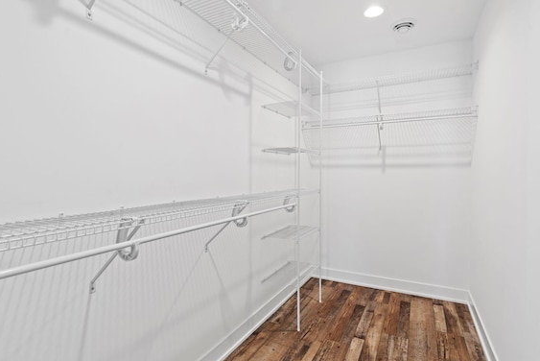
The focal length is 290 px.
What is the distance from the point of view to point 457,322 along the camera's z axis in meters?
2.27

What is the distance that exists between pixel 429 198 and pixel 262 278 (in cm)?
168

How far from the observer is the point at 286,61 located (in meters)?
1.99

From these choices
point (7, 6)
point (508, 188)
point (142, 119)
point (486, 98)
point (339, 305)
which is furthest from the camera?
point (339, 305)

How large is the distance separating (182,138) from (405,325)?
2.07 metres

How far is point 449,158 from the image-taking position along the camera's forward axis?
8.55 feet

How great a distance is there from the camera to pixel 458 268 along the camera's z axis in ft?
8.55

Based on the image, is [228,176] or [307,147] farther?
[307,147]

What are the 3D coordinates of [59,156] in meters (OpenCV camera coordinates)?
(-0.71, -0.08, 0.94)

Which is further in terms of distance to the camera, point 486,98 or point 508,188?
point 486,98

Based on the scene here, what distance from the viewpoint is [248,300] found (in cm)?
207

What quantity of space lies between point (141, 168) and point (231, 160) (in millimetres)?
705

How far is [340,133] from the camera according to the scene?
9.92 ft

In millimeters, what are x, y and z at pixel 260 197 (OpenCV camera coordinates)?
(-72, 118, 2043)

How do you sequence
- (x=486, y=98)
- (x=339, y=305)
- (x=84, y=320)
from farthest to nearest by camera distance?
(x=339, y=305)
(x=486, y=98)
(x=84, y=320)

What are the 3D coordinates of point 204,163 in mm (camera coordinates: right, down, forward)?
(-375, -97, 1622)

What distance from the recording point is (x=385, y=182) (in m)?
2.84

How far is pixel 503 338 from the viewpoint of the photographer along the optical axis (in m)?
1.58

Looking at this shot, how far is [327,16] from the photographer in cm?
208

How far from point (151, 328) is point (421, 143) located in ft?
8.50

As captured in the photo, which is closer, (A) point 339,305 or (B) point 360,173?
(A) point 339,305

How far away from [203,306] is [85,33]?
1.42 m

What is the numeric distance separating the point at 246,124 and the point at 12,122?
1.35 meters
